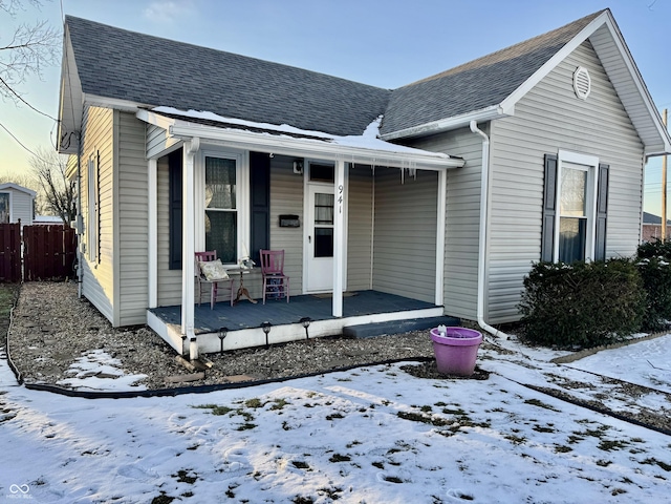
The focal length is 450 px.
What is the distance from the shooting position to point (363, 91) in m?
9.48

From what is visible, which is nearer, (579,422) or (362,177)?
(579,422)

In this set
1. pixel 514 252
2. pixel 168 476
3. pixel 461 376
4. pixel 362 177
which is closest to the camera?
pixel 168 476

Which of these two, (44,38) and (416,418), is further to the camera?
(44,38)

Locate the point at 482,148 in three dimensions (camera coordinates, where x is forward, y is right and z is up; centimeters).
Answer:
(618, 201, 141)

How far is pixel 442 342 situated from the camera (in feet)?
13.8

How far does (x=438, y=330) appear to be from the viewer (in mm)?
4379

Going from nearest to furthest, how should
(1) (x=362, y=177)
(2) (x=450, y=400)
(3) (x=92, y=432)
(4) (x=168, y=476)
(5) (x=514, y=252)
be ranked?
1. (4) (x=168, y=476)
2. (3) (x=92, y=432)
3. (2) (x=450, y=400)
4. (5) (x=514, y=252)
5. (1) (x=362, y=177)

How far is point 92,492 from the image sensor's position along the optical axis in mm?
2135

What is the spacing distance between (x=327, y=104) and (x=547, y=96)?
3.62 metres

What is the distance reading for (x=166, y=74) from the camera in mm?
6773

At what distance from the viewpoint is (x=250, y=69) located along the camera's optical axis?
8.24 metres

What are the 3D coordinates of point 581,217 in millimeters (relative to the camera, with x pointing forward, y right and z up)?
(7527, 4076, 565)

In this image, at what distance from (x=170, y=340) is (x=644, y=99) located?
26.8ft

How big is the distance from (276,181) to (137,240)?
7.15 feet

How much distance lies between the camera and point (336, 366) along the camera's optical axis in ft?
14.9

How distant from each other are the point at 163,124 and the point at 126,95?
1.40 meters

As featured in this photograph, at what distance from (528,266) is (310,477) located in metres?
5.44

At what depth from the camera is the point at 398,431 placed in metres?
2.94

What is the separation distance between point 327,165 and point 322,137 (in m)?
1.37

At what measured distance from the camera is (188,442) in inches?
106

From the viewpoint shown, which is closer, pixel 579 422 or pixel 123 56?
pixel 579 422

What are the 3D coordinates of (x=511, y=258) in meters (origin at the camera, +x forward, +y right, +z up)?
(6.54, 2.53, -0.10)
